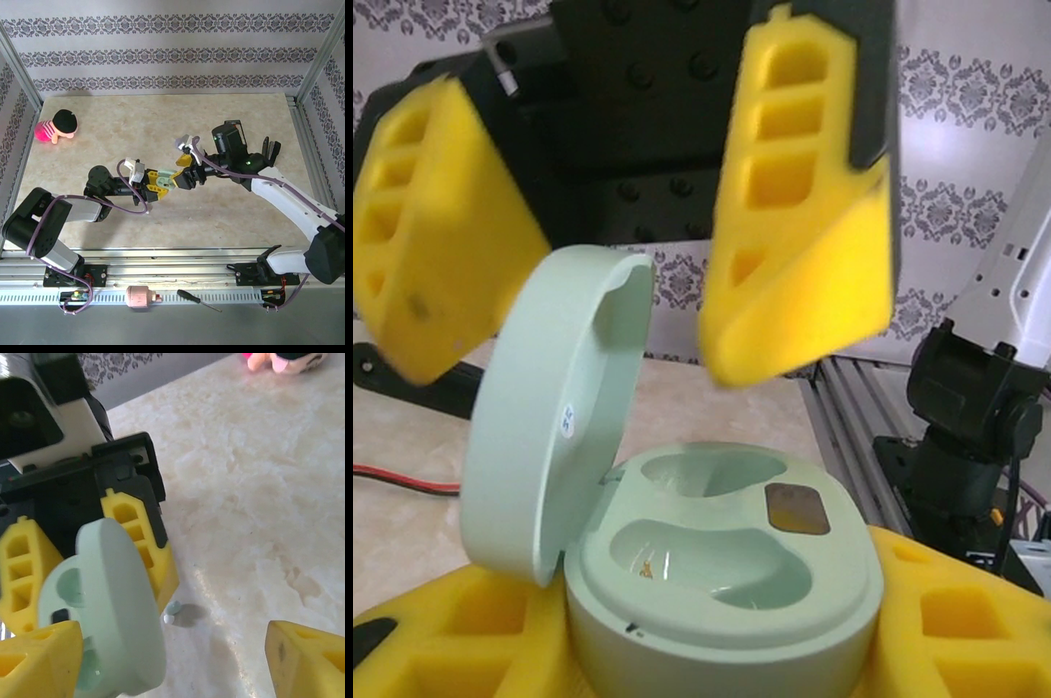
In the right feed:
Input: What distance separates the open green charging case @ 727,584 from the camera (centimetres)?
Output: The depth is 7.8 cm.
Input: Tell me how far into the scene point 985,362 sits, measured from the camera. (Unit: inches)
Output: Point 985,362 sits about 15.0 in away.
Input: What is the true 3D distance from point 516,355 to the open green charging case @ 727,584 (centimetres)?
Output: 4.1 cm
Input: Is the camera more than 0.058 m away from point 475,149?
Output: yes
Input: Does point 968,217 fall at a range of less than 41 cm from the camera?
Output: no
